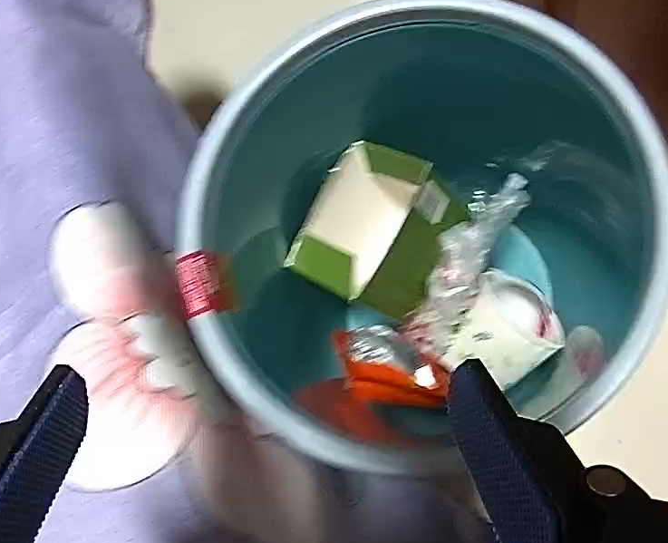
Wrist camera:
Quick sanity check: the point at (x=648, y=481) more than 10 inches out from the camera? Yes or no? Yes.
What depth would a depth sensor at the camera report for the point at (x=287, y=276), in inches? 14.2 inches.
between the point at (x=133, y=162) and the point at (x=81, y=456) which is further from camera The point at (x=133, y=162).
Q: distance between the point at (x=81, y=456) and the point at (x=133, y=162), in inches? 6.0 inches.
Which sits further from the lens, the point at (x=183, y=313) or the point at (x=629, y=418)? The point at (x=629, y=418).
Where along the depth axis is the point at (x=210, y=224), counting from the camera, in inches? 10.7 inches.
